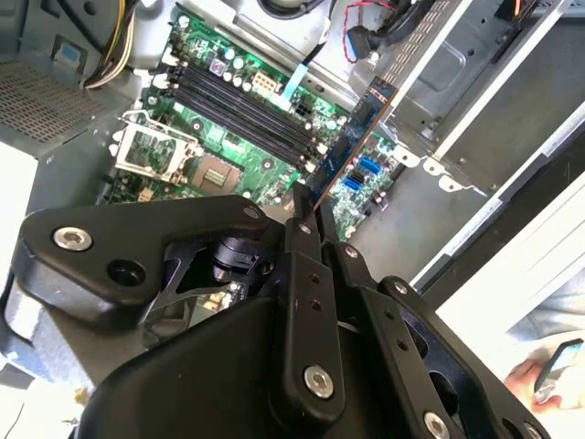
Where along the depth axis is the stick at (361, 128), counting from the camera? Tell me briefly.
Roughly 5.5 inches.
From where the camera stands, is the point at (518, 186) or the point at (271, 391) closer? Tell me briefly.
Should be the point at (271, 391).
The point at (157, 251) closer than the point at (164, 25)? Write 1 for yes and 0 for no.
1
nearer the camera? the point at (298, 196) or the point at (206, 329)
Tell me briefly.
The point at (206, 329) is nearer the lens.
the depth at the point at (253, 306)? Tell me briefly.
The point at (253, 306) sits about 3.3 inches away.
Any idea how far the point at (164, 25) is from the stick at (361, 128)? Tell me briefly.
About 9.7 inches.
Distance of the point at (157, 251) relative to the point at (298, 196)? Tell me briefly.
Somewhere around 3.1 inches.
